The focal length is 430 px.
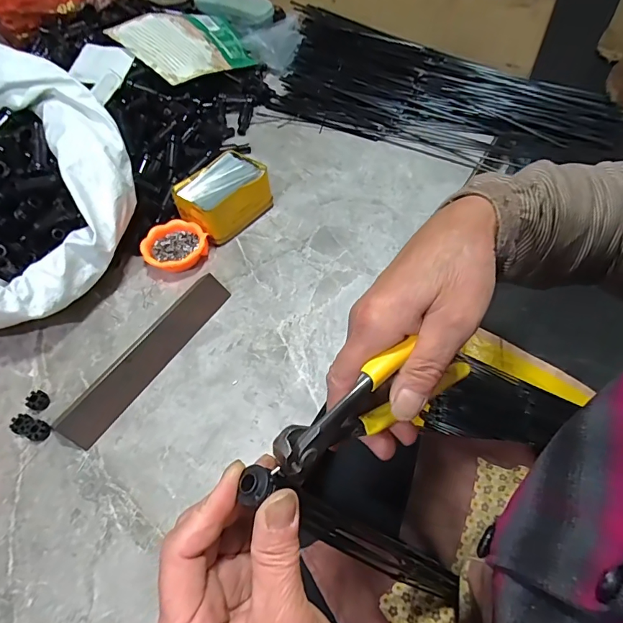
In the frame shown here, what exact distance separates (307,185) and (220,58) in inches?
14.20

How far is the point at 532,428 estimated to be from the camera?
1.136 meters

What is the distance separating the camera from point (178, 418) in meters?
0.423

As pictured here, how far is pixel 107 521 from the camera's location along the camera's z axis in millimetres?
370

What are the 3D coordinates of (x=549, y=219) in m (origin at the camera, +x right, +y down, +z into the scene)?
(0.160, -0.062, 0.292)

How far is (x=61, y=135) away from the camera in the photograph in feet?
1.654

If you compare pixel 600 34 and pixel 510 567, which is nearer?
pixel 510 567

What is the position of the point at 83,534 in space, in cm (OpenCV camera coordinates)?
(-19.1, 18.8, 36.5)

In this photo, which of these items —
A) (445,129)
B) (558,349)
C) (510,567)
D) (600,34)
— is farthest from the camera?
(600,34)

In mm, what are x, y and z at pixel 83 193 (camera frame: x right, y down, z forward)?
(-258, -133, 489)

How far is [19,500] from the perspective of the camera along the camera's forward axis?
1.265 feet

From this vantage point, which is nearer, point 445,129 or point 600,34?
point 445,129

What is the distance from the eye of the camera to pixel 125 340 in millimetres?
483

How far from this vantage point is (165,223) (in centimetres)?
57.2

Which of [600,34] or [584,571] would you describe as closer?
[584,571]

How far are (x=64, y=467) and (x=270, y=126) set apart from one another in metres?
0.603

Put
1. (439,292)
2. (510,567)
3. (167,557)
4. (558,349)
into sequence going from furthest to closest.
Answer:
1. (558,349)
2. (510,567)
3. (439,292)
4. (167,557)

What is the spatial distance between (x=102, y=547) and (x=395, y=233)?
455 millimetres

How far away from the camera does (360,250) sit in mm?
549

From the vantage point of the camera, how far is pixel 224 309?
1.642 feet

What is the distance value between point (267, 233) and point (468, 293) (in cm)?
39.0

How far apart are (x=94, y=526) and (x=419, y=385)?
1.021 ft

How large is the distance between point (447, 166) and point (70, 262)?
52.3 centimetres
